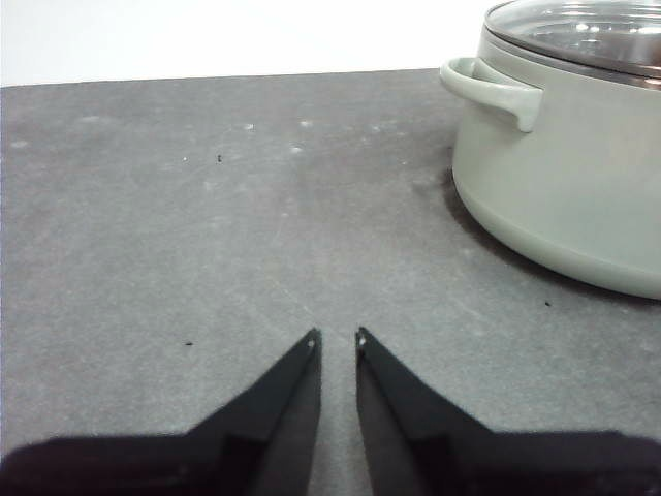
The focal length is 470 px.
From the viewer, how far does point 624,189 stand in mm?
241

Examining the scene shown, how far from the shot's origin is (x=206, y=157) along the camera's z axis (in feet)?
1.517

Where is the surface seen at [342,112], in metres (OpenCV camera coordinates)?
(0.005, -0.166, 0.570)

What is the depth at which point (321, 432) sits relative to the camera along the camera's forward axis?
0.220 metres

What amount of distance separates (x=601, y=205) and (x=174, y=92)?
0.550 metres

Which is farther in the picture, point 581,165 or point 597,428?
point 581,165

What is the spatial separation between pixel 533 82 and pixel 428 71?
0.486m

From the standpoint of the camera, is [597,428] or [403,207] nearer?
[597,428]

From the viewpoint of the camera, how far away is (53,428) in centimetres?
22.1

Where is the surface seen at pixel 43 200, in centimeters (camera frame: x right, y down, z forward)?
(-24.5, -4.0, 39.2)

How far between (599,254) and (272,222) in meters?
0.225

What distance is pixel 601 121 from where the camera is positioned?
0.236 metres

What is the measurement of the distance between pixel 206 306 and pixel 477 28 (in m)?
0.639

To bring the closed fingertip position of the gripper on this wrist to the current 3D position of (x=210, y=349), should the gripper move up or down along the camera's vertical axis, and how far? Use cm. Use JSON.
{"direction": "down", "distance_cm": 2.9}

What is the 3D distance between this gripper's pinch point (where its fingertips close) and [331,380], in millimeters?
120

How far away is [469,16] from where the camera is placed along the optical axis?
0.707m

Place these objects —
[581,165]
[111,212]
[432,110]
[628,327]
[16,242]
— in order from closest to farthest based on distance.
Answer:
[581,165] → [628,327] → [16,242] → [111,212] → [432,110]

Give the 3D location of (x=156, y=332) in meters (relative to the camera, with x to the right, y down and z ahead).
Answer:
(-0.105, 0.048, 0.272)

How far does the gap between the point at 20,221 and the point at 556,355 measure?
391 millimetres

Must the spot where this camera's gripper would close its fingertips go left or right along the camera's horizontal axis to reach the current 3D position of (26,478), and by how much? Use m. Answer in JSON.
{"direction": "left", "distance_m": 0.034}

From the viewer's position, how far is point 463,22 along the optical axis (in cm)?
71.1

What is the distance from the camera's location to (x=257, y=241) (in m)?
0.347

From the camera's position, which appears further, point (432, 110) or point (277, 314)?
point (432, 110)

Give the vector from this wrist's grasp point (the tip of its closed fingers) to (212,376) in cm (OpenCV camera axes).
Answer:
(-6.6, 4.0, 11.4)

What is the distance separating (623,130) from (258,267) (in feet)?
0.740

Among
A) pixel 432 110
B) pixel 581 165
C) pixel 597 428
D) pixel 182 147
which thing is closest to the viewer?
pixel 597 428

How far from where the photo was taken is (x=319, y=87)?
65.1 cm
